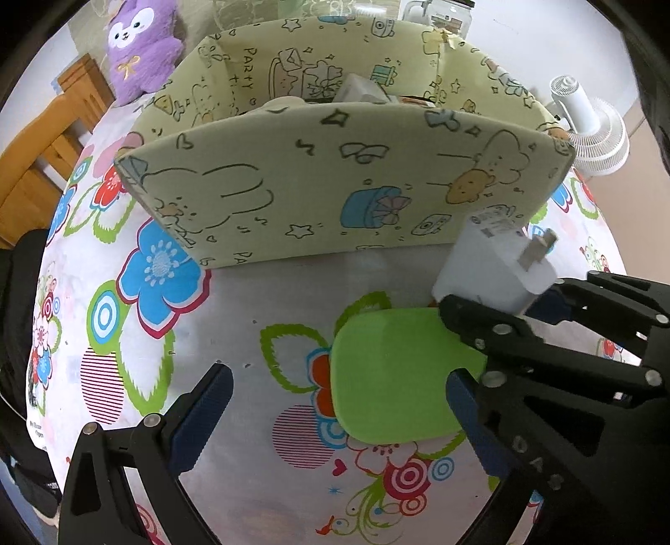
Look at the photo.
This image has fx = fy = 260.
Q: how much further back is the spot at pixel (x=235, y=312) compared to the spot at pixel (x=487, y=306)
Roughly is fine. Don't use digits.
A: Thirty-nine millimetres.
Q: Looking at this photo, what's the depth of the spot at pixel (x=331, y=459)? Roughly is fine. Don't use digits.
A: One hundred eighteen millimetres.
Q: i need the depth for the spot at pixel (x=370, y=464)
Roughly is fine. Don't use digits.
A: One hundred eighteen millimetres.
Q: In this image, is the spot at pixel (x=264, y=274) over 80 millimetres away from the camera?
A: Yes.
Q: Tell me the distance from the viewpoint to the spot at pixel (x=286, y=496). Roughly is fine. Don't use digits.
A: One hundred ten millimetres.
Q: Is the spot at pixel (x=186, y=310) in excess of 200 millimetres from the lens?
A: No.
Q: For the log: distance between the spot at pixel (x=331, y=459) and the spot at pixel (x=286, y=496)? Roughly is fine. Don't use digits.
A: Thirty-seven millimetres.
